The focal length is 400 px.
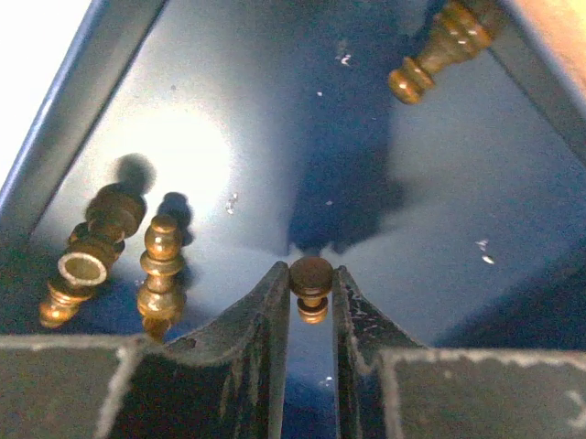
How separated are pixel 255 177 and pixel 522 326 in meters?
0.134

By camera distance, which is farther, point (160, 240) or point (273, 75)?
point (160, 240)

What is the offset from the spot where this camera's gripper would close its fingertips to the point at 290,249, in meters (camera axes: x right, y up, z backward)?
(-0.009, 0.007, -0.008)

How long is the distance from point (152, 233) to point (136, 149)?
28mm

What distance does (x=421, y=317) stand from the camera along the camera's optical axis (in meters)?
0.179

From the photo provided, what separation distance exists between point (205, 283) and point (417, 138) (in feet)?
0.336

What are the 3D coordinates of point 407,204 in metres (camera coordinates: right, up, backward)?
(0.043, 0.006, -0.144)

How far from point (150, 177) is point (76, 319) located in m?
0.081

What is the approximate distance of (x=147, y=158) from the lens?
13.6 centimetres

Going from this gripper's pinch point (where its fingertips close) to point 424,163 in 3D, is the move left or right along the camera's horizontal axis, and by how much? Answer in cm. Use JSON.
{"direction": "right", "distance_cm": 3.8}

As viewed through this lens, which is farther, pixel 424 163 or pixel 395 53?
pixel 424 163

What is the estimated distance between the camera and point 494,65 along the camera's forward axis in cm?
11.3

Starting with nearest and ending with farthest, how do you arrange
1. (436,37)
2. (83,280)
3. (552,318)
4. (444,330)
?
(436,37) → (83,280) → (552,318) → (444,330)

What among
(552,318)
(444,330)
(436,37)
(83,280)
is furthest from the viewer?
(444,330)

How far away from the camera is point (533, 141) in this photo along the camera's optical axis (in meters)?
0.127

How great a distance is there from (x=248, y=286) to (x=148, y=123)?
0.252ft

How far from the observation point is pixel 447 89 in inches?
4.65

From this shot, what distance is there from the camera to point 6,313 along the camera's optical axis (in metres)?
0.154

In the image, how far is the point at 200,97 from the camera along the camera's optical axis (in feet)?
0.404

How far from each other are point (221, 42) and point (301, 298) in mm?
85

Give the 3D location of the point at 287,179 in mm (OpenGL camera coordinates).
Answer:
(-2, 14, -139)

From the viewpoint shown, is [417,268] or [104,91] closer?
[104,91]

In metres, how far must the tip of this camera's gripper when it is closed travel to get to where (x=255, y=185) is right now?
0.038

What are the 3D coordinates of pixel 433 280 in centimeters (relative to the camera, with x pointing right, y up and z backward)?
(6.1, -2.6, -16.5)

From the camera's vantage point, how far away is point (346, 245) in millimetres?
156

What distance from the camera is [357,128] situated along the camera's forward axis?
0.417 feet

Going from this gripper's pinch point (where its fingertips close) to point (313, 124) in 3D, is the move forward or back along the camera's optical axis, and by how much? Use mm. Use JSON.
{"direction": "back", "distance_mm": 22}
